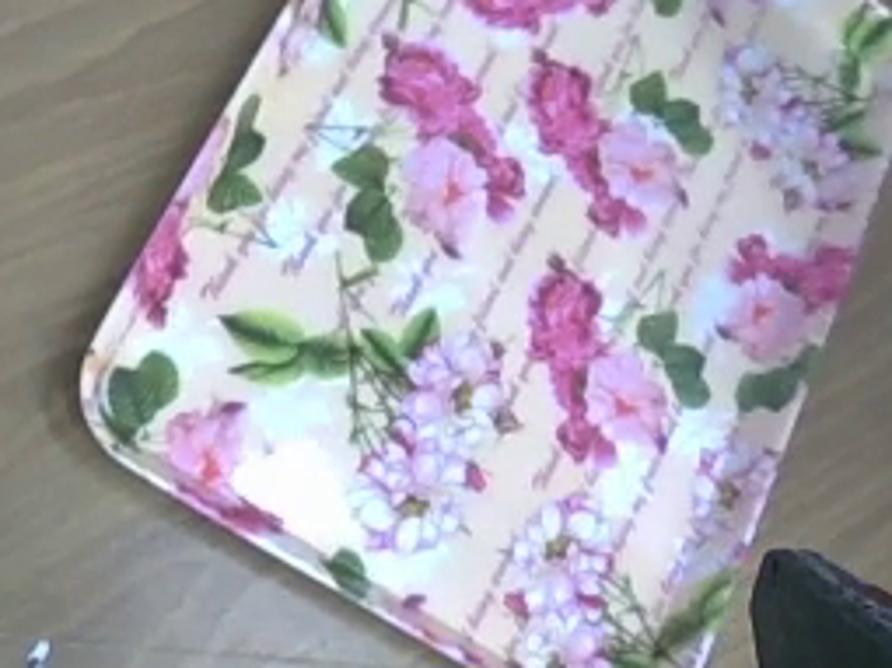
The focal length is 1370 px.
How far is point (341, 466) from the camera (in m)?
0.408
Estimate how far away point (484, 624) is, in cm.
42.0
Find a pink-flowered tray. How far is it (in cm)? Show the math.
Location: (466, 327)
Edge pixels: (262, 52), (806, 370)
Size in pixels = √((806 − 262)² + (370 − 52)²) = 630 px
Real size ≈ 21.6 cm
Distance from the camera = focal length × real size / size in pixels = 1370 × 21.6 / 630 = 47.0 cm
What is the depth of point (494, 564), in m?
0.424
